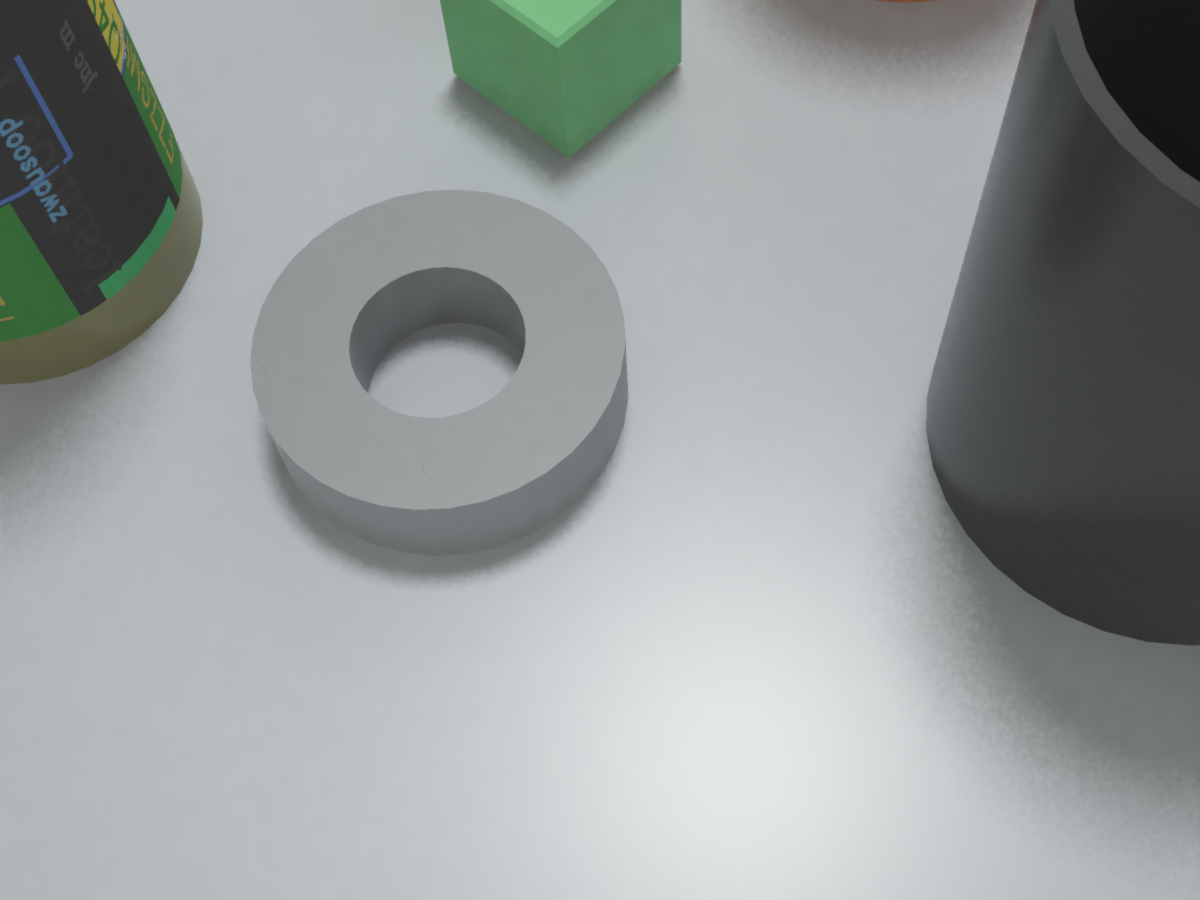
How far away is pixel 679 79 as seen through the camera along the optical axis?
0.33 metres

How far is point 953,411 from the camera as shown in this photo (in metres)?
0.26

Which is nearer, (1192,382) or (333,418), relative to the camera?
(1192,382)

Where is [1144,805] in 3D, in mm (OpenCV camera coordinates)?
(89, 58, 251)

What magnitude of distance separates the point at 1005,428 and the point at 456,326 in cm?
11.1

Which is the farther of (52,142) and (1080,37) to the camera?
(52,142)

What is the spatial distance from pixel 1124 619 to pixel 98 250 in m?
0.19

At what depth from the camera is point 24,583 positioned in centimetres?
27.9

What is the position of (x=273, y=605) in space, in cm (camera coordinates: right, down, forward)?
(-5.8, 2.8, 27.5)

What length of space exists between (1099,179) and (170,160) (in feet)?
0.59

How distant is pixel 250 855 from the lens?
0.832ft

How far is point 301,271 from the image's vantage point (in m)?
0.28

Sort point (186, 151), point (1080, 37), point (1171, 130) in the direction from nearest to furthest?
point (1080, 37), point (1171, 130), point (186, 151)

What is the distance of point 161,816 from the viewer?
0.26m

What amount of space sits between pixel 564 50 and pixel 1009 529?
0.12 metres

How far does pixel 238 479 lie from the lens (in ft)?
0.94

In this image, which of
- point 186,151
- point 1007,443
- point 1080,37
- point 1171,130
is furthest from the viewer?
point 186,151

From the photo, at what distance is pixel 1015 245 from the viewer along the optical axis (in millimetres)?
215

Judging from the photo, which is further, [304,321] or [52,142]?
[304,321]

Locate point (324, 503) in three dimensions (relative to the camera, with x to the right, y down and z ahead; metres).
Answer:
(-0.049, 0.010, 0.275)

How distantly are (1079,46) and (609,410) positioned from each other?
11.0 cm

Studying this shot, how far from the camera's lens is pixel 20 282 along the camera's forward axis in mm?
273

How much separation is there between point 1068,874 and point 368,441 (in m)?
0.14
